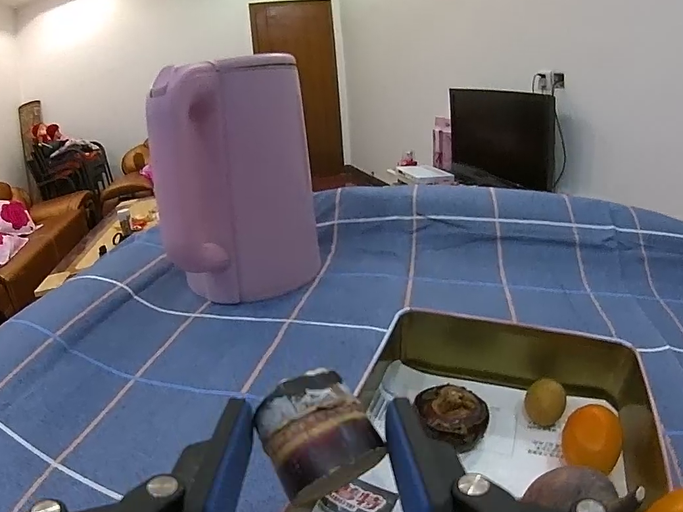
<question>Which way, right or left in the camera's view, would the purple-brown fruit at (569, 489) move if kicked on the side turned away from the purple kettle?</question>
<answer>Left.</answer>
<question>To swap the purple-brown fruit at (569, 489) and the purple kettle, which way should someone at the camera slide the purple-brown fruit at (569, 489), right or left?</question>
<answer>Left.</answer>
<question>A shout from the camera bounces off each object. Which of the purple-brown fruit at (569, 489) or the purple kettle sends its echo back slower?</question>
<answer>The purple kettle.</answer>
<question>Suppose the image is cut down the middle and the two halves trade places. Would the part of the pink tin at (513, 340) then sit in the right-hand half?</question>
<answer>No.</answer>
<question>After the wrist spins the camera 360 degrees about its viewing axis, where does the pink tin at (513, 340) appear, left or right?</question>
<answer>Right.</answer>
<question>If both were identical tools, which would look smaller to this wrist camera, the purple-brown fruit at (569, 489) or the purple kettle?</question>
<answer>The purple kettle.</answer>
